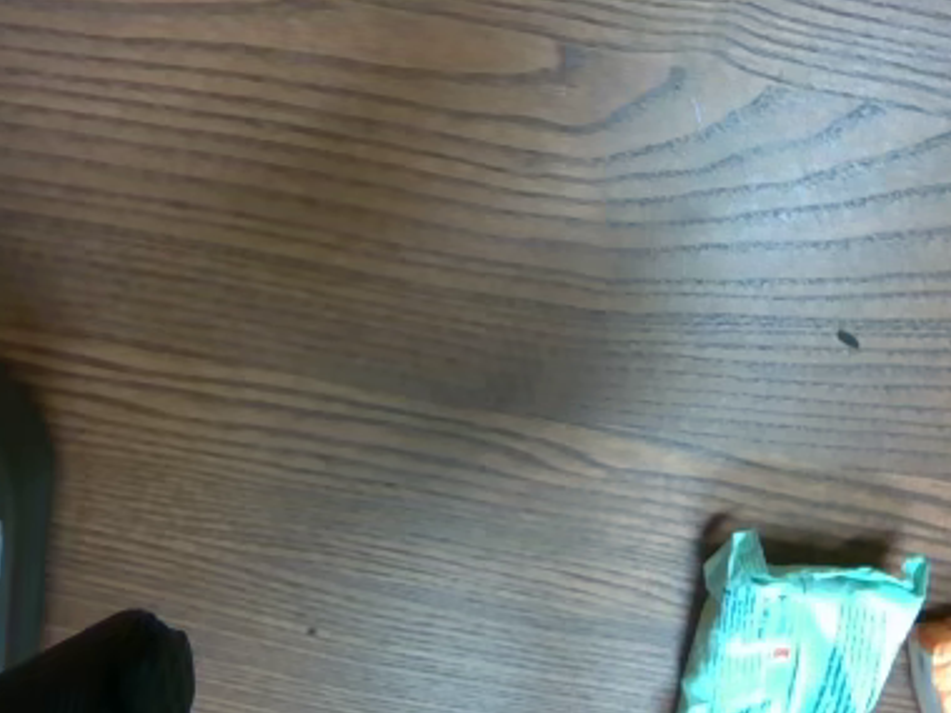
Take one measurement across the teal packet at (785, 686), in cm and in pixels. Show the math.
Physical size: about 6.4 cm
Opposite edges: (686, 670), (873, 701)
Size in the image = sqrt((873 - 686)^2 + (701 - 670)^2) = 190 px
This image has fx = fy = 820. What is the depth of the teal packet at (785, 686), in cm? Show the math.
Depth = focal length * physical size / size in the image = 820 * 6.4 / 190 = 27.6 cm
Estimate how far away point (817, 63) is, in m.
0.25
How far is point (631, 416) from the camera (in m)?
0.28
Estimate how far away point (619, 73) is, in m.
0.25
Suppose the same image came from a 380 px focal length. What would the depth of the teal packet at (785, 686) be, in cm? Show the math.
Depth = focal length * physical size / size in the image = 380 * 6.4 / 190 = 12.8 cm
